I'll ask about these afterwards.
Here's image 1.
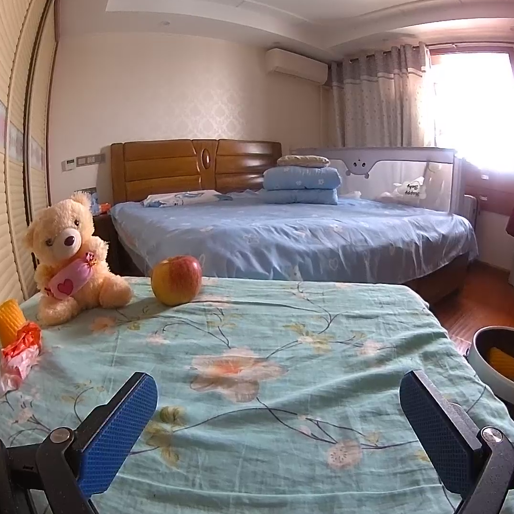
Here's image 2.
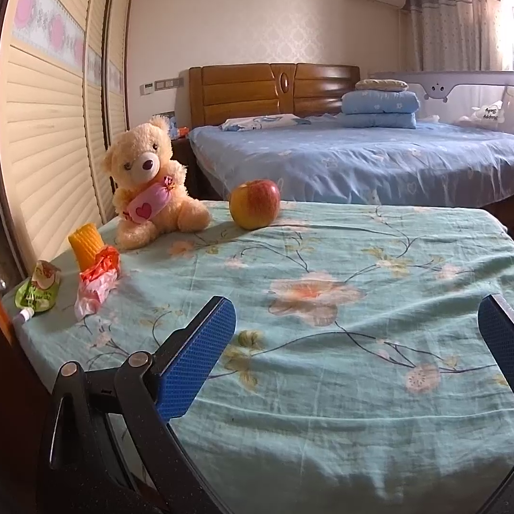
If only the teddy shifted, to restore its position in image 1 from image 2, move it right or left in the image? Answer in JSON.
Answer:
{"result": "left"}
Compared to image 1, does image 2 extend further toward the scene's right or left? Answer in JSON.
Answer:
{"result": "left"}
